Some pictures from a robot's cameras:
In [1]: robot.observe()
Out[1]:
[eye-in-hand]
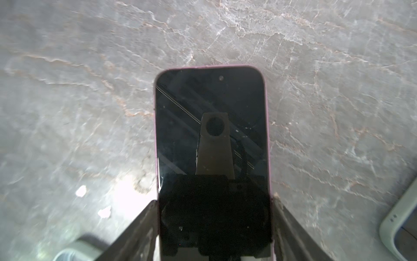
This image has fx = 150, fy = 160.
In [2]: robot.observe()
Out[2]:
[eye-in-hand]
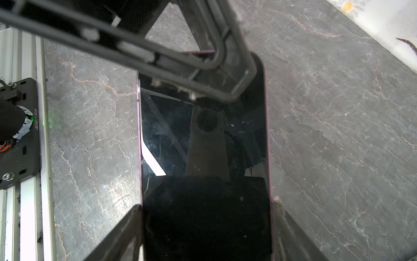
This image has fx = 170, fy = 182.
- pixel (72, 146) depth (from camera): 29.5cm.
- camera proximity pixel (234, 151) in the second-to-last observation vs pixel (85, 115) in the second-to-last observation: Pixel (234, 151) in the second-to-last observation.
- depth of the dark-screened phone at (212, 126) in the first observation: 9.3cm.
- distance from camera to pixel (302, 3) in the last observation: 43.3cm.
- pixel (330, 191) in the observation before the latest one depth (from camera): 13.9cm.
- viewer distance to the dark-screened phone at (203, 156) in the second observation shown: 9.2cm.
